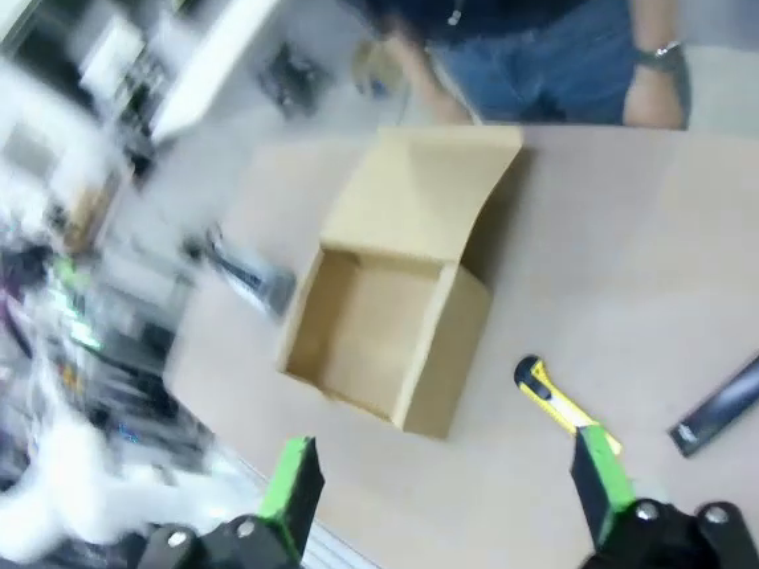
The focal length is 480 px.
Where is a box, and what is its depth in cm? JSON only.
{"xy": [390, 311], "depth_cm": 64.8}
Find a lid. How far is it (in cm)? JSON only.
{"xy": [413, 199], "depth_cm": 57.6}
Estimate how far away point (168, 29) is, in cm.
332.7
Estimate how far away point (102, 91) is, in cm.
336.5
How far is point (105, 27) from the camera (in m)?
3.969
